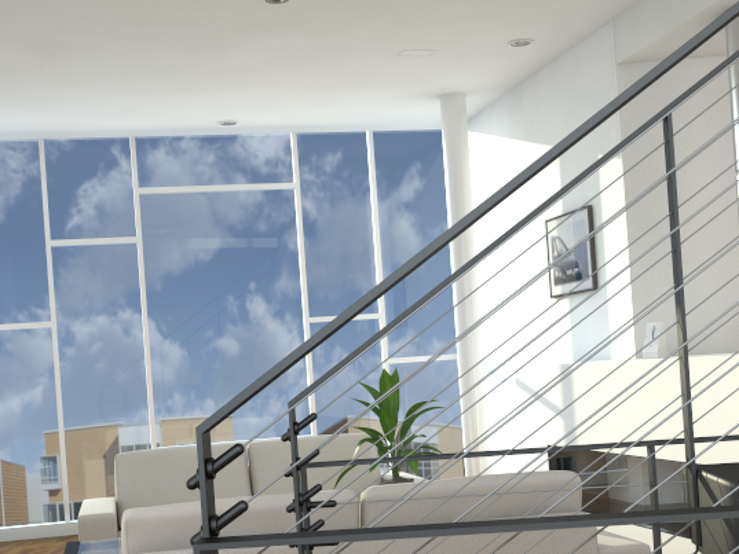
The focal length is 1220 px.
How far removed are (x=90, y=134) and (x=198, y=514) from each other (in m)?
4.68

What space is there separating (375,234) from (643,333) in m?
2.66

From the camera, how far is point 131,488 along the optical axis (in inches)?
223

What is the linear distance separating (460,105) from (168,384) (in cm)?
246

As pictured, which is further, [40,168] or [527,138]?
[40,168]

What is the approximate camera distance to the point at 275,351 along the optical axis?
771cm

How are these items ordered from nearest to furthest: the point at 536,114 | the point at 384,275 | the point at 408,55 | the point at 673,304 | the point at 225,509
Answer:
the point at 225,509 < the point at 673,304 < the point at 408,55 < the point at 536,114 < the point at 384,275

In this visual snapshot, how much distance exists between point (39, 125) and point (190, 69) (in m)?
1.46

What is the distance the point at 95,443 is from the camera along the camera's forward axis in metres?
7.41

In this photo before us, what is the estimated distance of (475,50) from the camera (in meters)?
6.07

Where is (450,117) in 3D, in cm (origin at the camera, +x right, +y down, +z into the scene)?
(46, -90, 699)

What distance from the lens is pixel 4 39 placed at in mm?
5331

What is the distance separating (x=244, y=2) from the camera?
5.05 metres

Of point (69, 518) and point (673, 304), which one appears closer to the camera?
point (673, 304)

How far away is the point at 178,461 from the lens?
5.78m

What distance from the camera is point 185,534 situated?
3159 mm

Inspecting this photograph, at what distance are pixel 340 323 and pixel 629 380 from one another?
3727 mm

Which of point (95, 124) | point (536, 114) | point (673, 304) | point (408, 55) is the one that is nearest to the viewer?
point (673, 304)

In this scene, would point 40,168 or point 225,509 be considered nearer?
point 225,509

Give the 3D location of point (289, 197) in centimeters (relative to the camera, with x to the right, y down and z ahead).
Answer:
(-51, -50, 782)

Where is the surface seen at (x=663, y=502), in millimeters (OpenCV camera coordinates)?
(1155, 884, 4730)

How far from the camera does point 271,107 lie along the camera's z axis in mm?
7050

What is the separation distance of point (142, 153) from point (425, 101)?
1.81 meters
